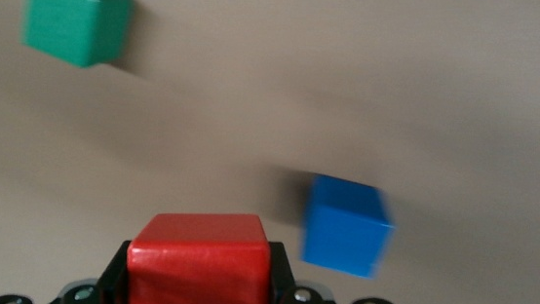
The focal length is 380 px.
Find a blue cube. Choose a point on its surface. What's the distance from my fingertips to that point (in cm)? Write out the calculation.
Where the fingertips would meet: pixel (205, 262), depth ≈ 16.4 cm
Blue cube: pixel (348, 231), depth ≈ 25.2 cm
Forward = object depth - fingertip depth = 25.2 - 16.4 = 8.8 cm
Right of the fingertips ≈ 9.0 cm
Down from the fingertips ≈ 1.1 cm
Straight-line distance = √(forward² + right² + down²) = √(8.8² + 9.0² + 1.1²) = 12.6 cm
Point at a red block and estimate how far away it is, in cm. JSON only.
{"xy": [199, 267], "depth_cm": 13.5}
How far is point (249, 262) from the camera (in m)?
0.13
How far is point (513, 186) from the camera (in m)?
0.27
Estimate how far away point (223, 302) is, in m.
0.14
